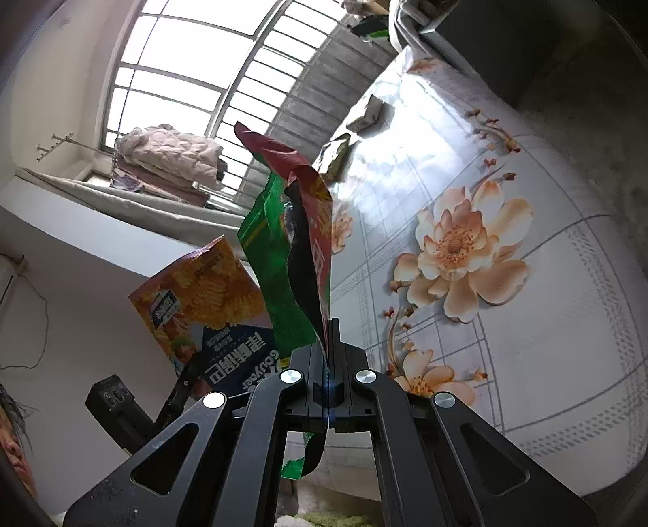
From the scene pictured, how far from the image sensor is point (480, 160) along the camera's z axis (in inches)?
7.96

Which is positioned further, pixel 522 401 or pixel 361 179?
pixel 361 179

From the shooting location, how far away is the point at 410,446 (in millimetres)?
49

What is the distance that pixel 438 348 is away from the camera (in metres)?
0.198

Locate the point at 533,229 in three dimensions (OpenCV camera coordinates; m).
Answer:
(0.158, -0.028, 0.145)

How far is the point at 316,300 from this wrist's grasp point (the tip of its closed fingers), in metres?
0.044

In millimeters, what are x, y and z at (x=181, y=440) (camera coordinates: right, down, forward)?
(-44, 51, 49)

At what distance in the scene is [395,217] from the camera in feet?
0.998

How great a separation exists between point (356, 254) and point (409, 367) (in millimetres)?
184

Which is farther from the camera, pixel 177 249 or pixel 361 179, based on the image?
pixel 177 249

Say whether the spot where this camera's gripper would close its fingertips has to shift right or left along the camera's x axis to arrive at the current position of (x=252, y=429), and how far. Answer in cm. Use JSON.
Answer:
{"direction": "left", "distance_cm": 2.3}

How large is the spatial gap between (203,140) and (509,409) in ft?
6.942

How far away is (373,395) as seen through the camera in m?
0.073

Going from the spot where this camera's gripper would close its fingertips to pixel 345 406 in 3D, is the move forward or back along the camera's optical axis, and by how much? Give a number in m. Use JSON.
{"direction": "back", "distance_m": 0.056}

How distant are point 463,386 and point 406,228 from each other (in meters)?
0.186

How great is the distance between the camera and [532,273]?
14.0 cm

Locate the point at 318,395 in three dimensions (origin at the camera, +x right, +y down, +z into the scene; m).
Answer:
(-0.004, 0.045, 0.078)

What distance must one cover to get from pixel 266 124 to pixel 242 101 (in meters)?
0.305

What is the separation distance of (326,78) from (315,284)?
212.1 cm

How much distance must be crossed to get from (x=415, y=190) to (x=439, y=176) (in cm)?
3.9

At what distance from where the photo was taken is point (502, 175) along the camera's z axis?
0.586ft

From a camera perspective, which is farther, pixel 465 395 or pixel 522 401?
pixel 465 395

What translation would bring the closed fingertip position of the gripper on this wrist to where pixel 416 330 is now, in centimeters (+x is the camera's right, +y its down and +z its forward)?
(8.1, 2.7, 9.7)

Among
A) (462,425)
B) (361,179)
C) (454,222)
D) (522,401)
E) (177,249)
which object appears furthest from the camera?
(177,249)

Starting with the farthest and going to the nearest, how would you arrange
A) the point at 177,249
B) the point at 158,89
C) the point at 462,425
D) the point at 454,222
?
1. the point at 158,89
2. the point at 177,249
3. the point at 454,222
4. the point at 462,425

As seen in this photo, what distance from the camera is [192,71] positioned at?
1.403 m

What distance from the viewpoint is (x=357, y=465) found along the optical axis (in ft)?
0.720
